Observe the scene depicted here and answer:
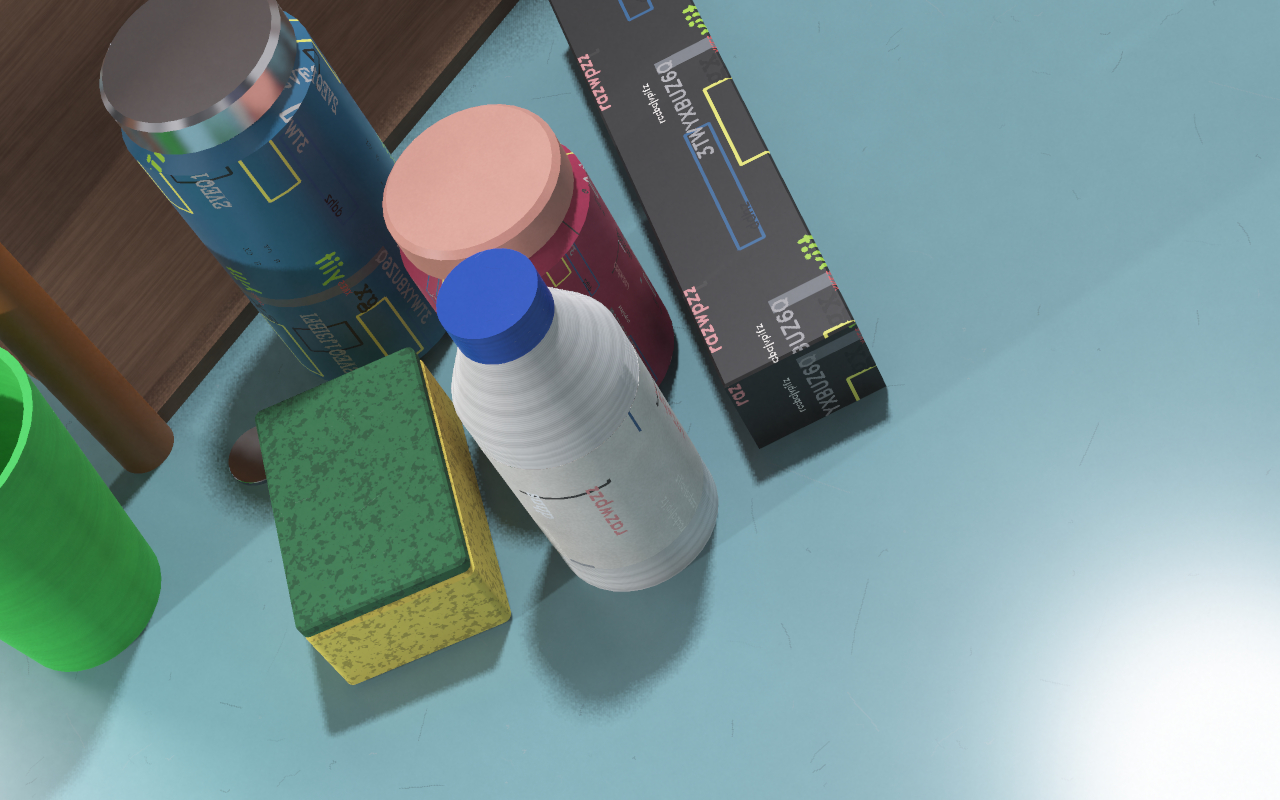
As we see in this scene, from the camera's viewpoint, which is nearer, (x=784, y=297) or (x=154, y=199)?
(x=784, y=297)

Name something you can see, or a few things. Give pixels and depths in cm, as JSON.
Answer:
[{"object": "bottle", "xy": [575, 424], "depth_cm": 72.5}]

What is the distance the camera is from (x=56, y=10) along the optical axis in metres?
1.024

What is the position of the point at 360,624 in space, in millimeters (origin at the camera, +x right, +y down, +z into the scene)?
(-85, 68, 786)

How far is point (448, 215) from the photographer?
76.0 centimetres

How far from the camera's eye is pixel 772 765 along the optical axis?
0.749m

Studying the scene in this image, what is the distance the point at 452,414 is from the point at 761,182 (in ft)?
0.412

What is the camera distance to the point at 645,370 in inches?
29.68

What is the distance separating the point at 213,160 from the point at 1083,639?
0.955 feet

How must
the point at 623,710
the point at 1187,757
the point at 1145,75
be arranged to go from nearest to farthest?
the point at 1187,757
the point at 623,710
the point at 1145,75

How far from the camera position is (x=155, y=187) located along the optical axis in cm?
95.1

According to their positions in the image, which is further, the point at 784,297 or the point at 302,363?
the point at 302,363

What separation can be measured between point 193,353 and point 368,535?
14.4 cm

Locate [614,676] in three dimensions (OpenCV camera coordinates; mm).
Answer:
(-8, 83, 782)

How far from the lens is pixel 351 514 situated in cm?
79.7

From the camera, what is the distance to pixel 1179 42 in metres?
0.838

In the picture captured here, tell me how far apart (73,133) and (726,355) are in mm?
323

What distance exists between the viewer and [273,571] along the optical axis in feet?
2.780
